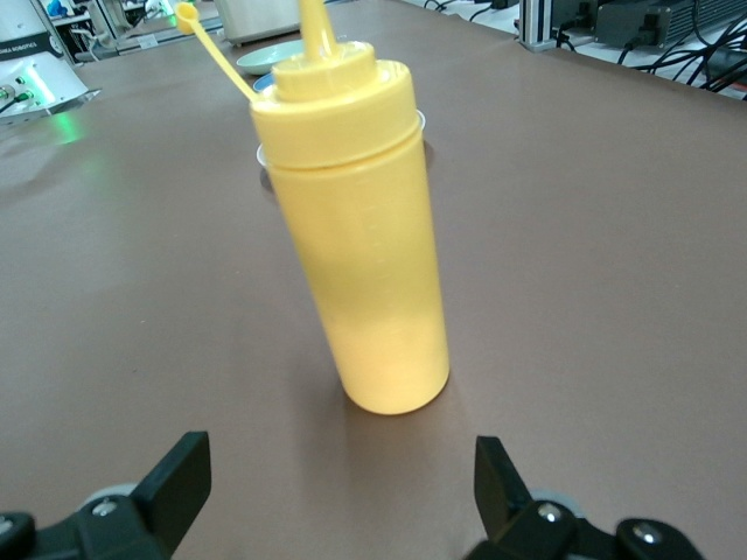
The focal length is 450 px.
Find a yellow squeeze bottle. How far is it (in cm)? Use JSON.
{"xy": [335, 121], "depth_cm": 14.4}
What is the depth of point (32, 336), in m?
0.358
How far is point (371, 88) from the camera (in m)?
0.146
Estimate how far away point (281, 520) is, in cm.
20.6
